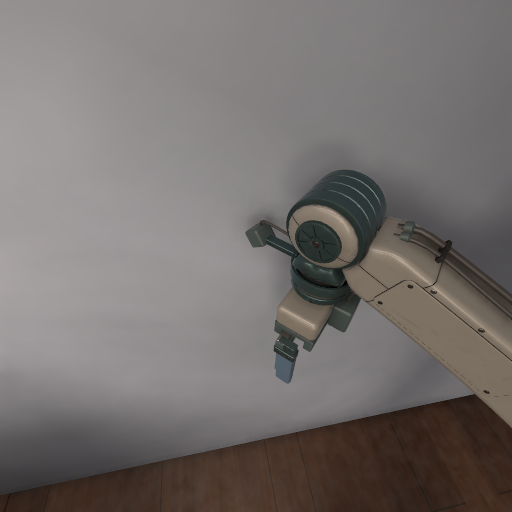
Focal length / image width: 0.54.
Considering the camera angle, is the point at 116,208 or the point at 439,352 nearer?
the point at 439,352

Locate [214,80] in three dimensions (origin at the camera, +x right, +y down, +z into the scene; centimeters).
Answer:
(-3.6, -15.1, 24.7)

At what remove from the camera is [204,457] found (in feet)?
3.559

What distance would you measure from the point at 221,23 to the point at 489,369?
0.339m

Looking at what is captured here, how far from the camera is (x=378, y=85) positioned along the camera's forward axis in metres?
0.275

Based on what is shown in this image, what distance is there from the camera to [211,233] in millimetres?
363

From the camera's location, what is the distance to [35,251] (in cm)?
33.4

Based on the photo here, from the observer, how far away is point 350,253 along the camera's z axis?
0.743 ft

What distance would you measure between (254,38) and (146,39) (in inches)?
3.31

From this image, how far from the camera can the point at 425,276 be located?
0.694 feet

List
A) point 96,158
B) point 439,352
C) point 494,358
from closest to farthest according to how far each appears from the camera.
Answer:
point 494,358
point 439,352
point 96,158

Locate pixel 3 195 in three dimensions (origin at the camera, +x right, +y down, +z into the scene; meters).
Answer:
(-0.248, -0.060, 0.282)

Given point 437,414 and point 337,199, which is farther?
point 437,414

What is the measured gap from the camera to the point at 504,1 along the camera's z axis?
24.6 cm

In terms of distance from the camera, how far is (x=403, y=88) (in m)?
0.281

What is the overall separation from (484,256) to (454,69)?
1.211 feet

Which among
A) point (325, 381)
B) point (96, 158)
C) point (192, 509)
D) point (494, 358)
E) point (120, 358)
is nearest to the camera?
point (494, 358)

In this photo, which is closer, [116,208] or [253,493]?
[116,208]

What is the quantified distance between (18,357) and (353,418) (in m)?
1.157

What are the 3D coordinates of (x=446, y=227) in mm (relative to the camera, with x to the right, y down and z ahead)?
(292, -44, 439)

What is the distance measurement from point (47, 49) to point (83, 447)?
3.240ft

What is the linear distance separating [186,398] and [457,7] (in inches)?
31.88

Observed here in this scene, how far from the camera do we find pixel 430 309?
0.731 ft
